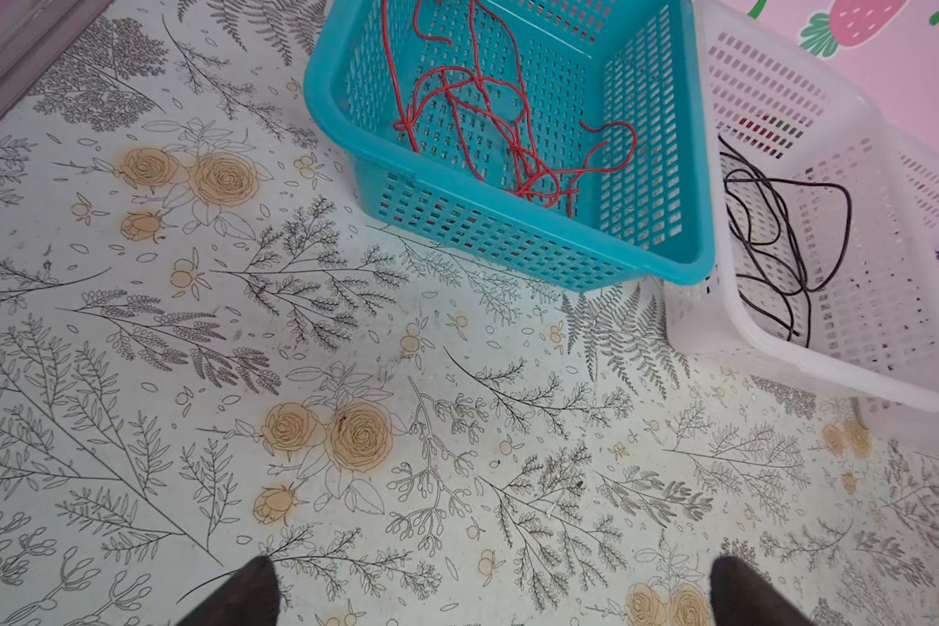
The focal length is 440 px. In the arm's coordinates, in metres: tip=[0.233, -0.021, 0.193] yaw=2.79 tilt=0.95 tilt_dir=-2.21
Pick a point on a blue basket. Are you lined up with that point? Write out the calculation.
Blue basket: pixel (501, 239)
Going straight down, the gripper lands at: (371, 562)
Offset right in the image ≈ 0.058 m
Offset up in the image ≈ 0.184 m
Image right, in the arm's axes = (cos(yaw), sin(yaw)) = (cos(2.79), sin(2.79)) = (-0.939, 0.344)
Image up, in the arm's axes = (-sin(yaw), cos(yaw)) = (-0.344, -0.939)
Move = offset right × image right + offset up × image up = 0.058 × (-0.939, 0.344) + 0.184 × (-0.344, -0.939) = (-0.118, -0.153) m
Goal = tip + move = (0.233, -0.021) + (-0.118, -0.153) = (0.115, -0.174) m
Length of the move = √((-0.118)² + (-0.153)²) = 0.193 m
Lined up (within 0.02 m)? 0.193 ≥ 0.02, so no
